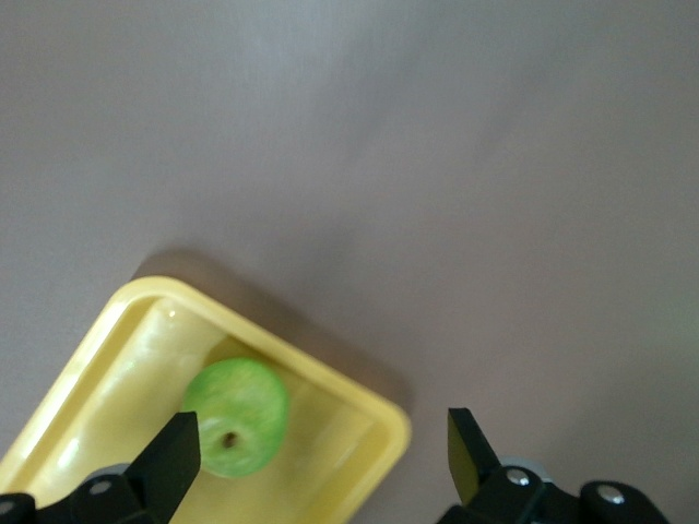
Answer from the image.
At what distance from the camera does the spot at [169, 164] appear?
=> That's 29.5 cm.
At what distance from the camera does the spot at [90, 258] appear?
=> That's 30.4 cm.
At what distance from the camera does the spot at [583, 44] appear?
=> That's 31.8 cm.
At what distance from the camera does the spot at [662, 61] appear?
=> That's 33.2 cm.
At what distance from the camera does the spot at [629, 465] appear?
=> That's 45.0 cm.
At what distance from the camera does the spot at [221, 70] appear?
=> That's 28.4 cm.
